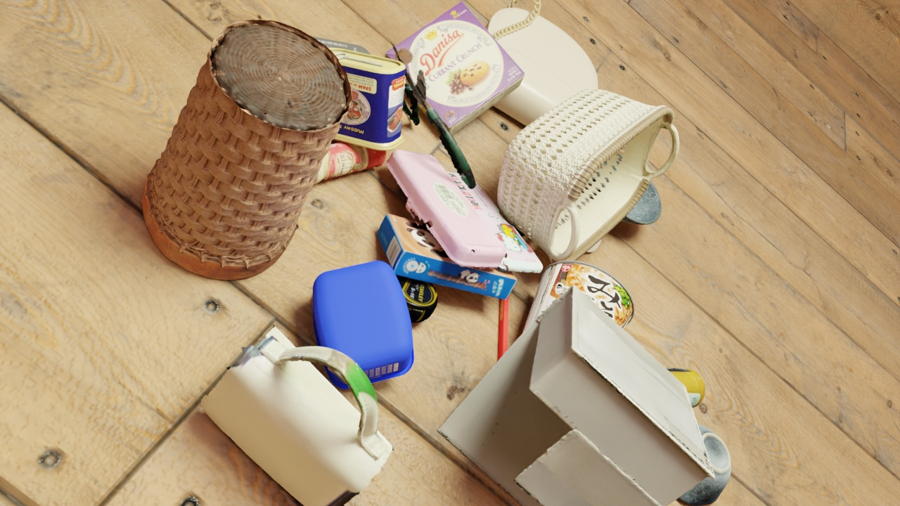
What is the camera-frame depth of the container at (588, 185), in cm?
85.1
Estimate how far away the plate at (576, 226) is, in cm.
95.2
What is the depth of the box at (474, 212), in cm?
79.0
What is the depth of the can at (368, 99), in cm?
75.8
